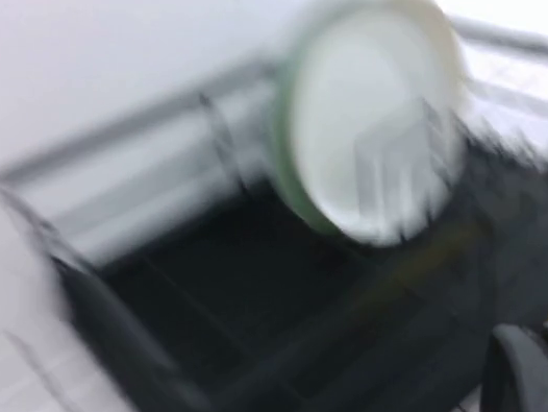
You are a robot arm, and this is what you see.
Prompt: What's the depth to the spot at pixel column 341, row 65?
Response: Approximately 483 mm.

Prompt: I'm trying to figure out if the spot at pixel column 367, row 246 or the spot at pixel column 459, row 329 is closer to the camera. Which?
Response: The spot at pixel column 459, row 329, it seems.

Prompt: How far off is the spot at pixel column 371, row 175 from whoever took this picture?
Response: About 523 mm.

Prompt: Is the spot at pixel column 451, row 408 more distant from the camera than 500 mm?
Response: no

Prompt: Is the spot at pixel column 20, row 28 farther from the camera than the spot at pixel column 189, row 400, or is it the other way around?
Response: The farther one is the spot at pixel column 20, row 28.

